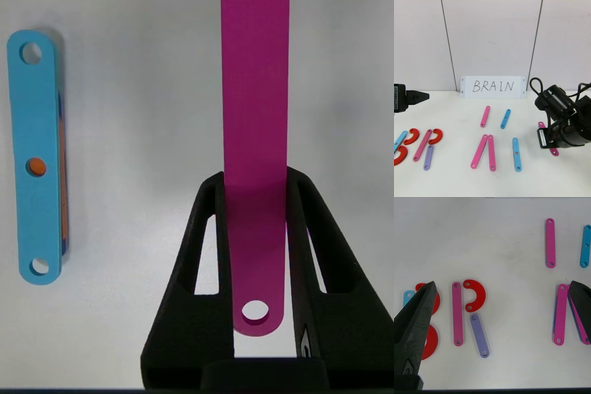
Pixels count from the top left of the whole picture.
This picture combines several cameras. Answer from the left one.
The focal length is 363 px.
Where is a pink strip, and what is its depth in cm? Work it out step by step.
Pixel: (255, 77)
Edges: (224, 165), (286, 165)
Span in the image = 286 - 224 = 62 px
Real span: about 2.0 cm
Distance from the camera = focal length * real span / span in the image = 363 * 2.0 / 62 = 11.7 cm
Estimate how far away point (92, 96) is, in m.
0.174
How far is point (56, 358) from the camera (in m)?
0.205
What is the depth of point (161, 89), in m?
0.175
